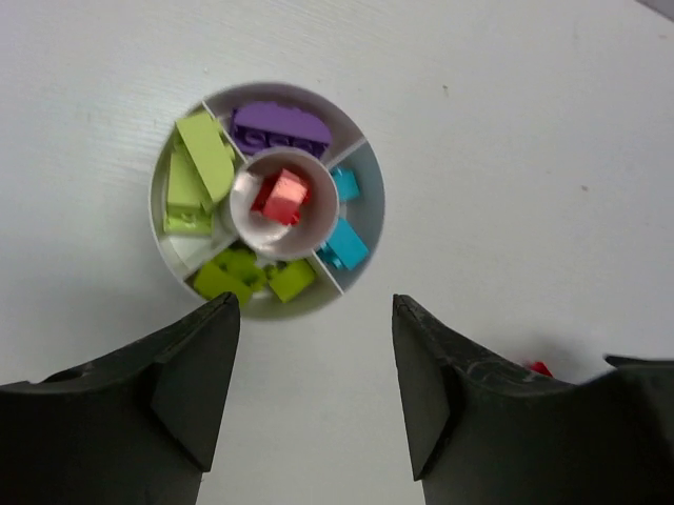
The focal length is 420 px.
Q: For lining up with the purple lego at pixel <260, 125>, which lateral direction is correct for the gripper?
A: Left.
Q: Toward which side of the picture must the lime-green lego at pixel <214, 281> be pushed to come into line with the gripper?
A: Right.
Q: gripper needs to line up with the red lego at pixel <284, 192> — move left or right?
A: Left.
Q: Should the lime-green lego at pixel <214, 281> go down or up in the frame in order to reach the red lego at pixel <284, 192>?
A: Up.
